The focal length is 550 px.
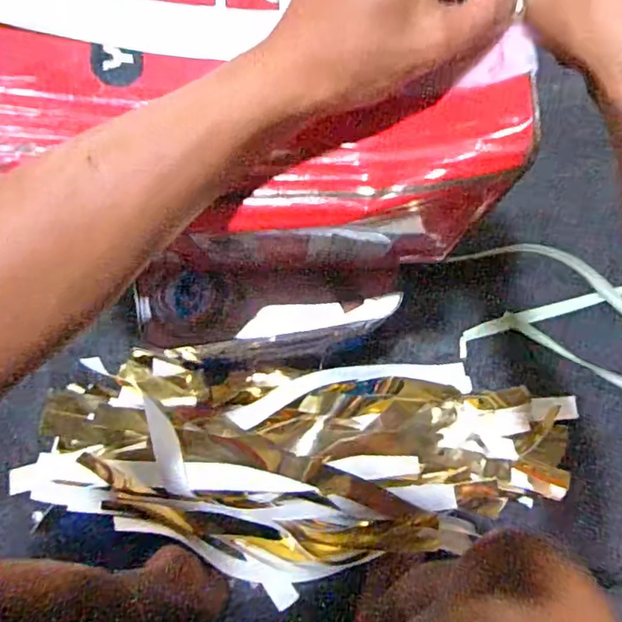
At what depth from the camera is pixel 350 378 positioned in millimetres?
675

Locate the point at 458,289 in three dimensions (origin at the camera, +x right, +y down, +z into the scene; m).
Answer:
(0.196, -0.028, 0.716)

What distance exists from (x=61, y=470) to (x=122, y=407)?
0.101 metres

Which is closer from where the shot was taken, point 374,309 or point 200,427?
point 374,309

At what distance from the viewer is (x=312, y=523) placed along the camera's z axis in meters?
0.662

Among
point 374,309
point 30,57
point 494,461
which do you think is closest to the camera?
point 30,57

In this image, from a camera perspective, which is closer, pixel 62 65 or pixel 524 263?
pixel 62 65

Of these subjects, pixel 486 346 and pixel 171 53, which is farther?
pixel 486 346

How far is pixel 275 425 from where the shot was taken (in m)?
0.659

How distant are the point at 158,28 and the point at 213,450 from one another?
1.522 feet

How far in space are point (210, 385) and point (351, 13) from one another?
49.7 centimetres

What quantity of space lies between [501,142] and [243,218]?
143 mm

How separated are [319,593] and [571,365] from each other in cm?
44.0

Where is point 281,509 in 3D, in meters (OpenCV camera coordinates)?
(-0.034, 0.238, 0.654)

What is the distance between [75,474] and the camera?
66.5 cm

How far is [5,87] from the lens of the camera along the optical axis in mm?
291

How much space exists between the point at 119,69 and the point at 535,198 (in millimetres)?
546

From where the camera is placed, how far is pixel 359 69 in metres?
0.255

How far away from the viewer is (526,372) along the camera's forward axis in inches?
28.50

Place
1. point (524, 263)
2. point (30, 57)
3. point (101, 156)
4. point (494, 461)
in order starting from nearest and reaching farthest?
point (101, 156) < point (30, 57) < point (494, 461) < point (524, 263)

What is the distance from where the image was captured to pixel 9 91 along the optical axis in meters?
0.291

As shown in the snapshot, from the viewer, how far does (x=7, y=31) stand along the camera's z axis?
0.968ft

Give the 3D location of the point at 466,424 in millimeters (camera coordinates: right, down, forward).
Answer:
(191, 140, 661)
